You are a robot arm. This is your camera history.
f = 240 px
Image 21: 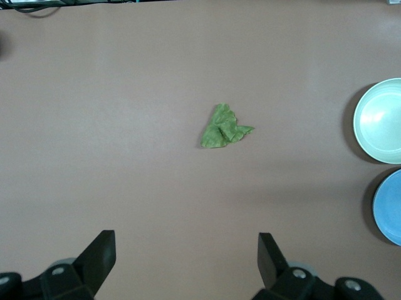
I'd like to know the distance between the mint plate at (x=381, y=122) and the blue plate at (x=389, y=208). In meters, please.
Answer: around 0.210 m
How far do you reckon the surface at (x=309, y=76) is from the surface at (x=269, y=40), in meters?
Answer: around 0.132 m
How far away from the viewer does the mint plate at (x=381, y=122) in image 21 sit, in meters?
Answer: around 0.577 m
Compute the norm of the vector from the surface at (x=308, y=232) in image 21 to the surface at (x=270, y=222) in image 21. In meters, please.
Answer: around 0.097 m
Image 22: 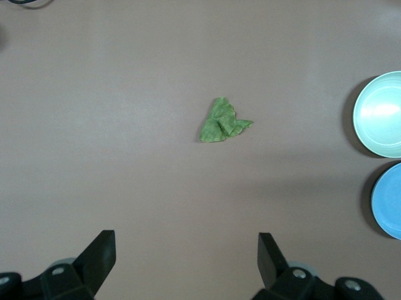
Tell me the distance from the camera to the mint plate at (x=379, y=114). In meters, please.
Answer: around 0.573 m
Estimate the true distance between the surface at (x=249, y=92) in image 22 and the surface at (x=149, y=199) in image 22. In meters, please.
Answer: around 0.361 m
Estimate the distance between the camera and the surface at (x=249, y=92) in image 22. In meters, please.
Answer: around 0.586 m
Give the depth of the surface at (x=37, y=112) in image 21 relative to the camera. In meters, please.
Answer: around 0.612 m
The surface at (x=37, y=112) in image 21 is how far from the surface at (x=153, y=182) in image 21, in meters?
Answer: around 0.345 m
